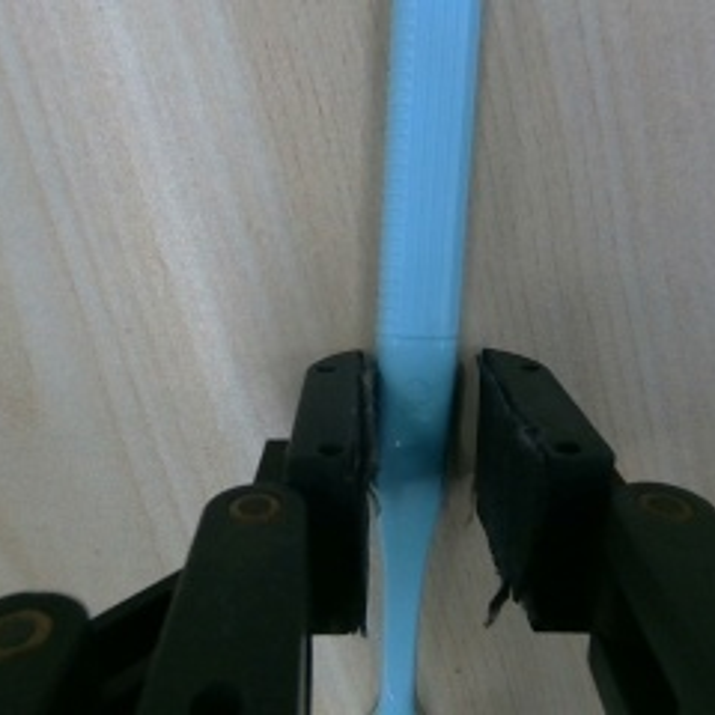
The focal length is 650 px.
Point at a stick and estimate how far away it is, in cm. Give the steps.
Location: (427, 224)
Opposite edges: (375, 354), (456, 359)
Size in pixels = sqrt((456 - 375)^2 + (359 - 354)^2) = 81 px
Actual size: about 1.1 cm
Depth = focal length * actual size / size in pixels = 650 * 1.1 / 81 = 8.8 cm
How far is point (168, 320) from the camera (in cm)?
10.7
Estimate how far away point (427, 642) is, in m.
0.123
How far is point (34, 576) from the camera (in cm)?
11.8
